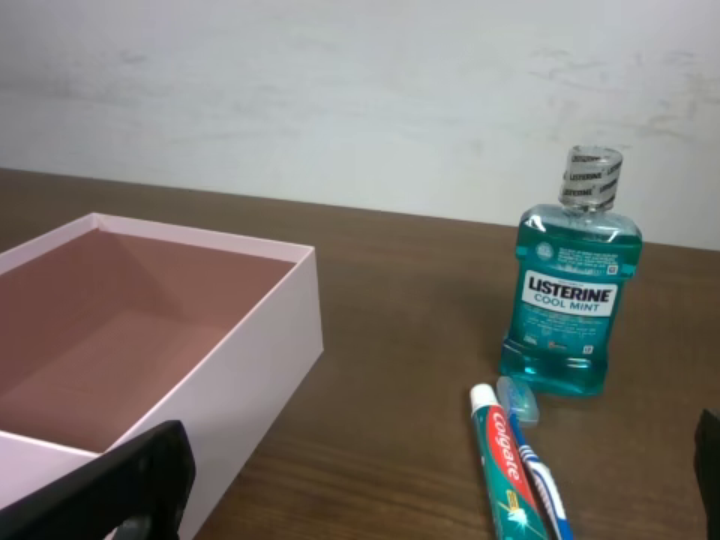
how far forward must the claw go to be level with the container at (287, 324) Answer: Approx. 0.201 m
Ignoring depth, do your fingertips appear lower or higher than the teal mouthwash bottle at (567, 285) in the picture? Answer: Lower
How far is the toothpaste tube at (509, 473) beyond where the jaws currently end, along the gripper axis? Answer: Approx. 0.128 m
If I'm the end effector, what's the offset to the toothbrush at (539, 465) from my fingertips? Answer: 0.066 m right, then 0.151 m down, then 0.138 m forward
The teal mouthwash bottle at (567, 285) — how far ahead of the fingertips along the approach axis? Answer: Approx. 0.208 m
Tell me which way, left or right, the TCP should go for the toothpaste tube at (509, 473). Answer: Right
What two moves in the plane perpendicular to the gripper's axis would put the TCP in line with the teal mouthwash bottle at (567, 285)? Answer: 0.090 m right, then 0.069 m down
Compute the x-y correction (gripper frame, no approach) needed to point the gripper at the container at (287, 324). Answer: 0.091 m left, then 0.094 m down
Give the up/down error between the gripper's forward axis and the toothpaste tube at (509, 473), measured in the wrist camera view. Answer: 0.147 m down
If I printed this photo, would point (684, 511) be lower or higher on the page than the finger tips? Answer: Lower
